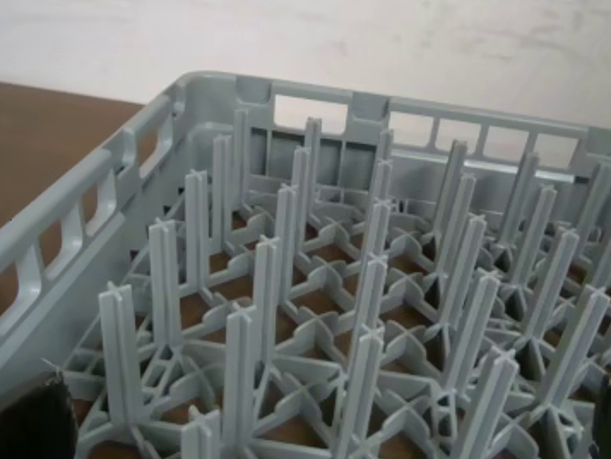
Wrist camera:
> Would you say the point at (201, 127) is behind the point at (454, 417), depth-wise, from the camera's view? Answer yes or no.
yes
> am i right that the point at (185, 456) is further from camera than the point at (516, 408)
Answer yes or no.
no
> How distant is the point at (454, 417) from the point at (201, 127)? Roughly is fine. Reply in plain English.
My estimate is 31 centimeters.
